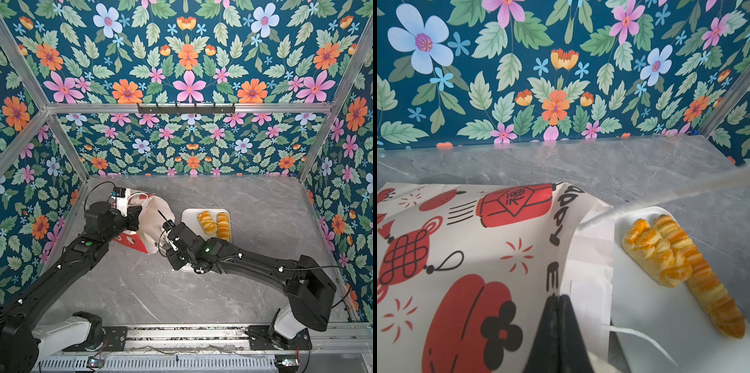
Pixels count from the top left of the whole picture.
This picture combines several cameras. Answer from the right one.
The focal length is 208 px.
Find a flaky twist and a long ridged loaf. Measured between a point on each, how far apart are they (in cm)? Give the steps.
Flaky twist: pixel (654, 255), depth: about 33.8 cm
Long ridged loaf: pixel (706, 283), depth: about 33.6 cm
Offset in the image plane: about 9.4 cm
Depth offset = 33.8 - 33.6 = 0.2 cm
Straight-line distance = sqrt(offset in the image plane^2 + depth offset^2) = sqrt(9.4^2 + 0.2^2) = 9.4 cm
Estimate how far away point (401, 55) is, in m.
0.337
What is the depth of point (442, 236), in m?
0.184
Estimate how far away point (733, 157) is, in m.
0.709
